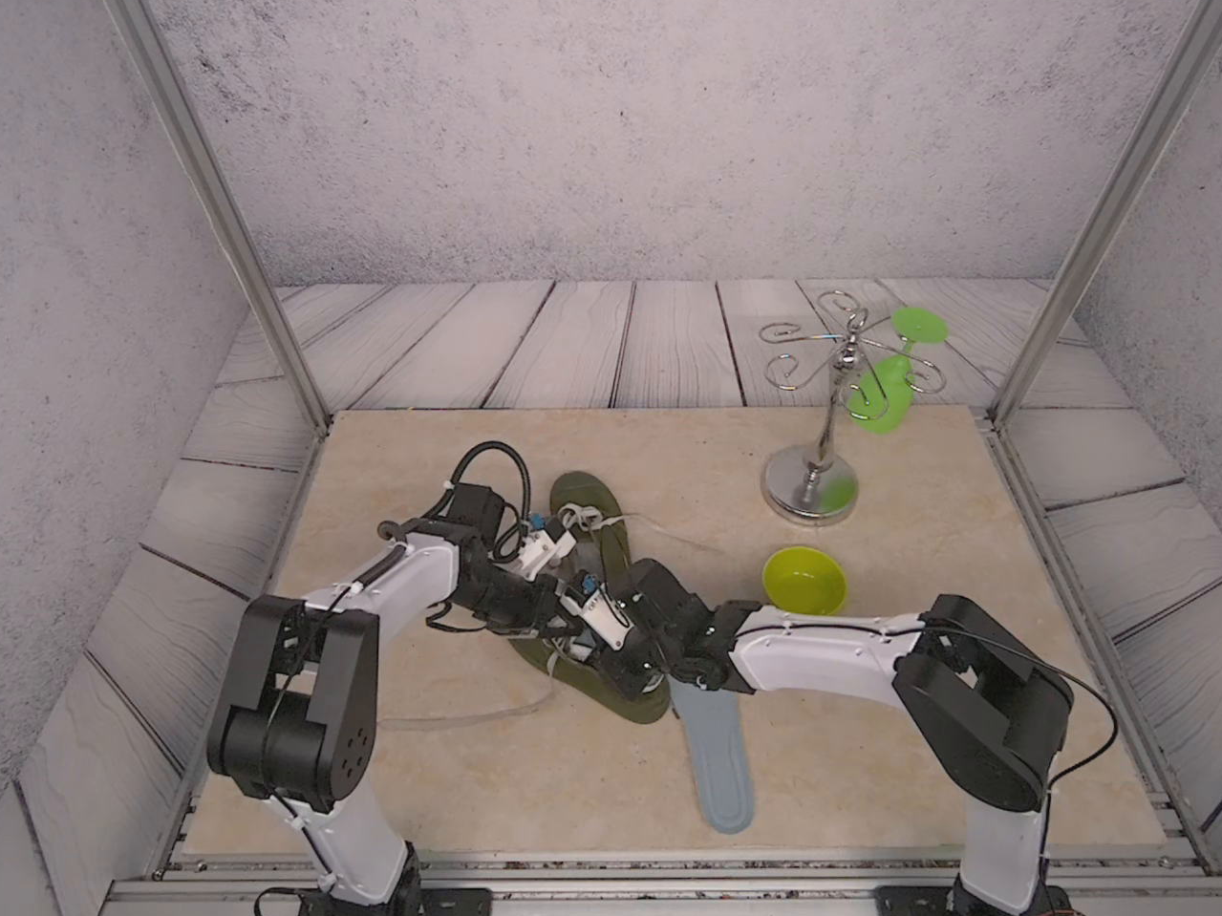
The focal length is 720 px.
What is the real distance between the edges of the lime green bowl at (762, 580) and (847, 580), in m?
0.114
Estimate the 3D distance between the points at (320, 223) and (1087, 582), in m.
1.216
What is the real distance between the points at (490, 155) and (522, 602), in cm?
57.5
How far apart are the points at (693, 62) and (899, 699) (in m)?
0.739
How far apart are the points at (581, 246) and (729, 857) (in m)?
0.812
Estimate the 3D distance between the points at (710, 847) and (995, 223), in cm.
89.9
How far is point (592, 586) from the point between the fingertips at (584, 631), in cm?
10.8
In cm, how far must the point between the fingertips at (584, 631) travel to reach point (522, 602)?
11.0
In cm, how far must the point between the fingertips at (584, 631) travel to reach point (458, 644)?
19.7
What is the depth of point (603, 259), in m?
1.053
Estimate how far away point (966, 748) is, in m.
0.488
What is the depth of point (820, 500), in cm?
114.1
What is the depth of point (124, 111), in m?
0.802
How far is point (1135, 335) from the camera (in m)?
0.956
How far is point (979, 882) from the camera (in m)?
0.628
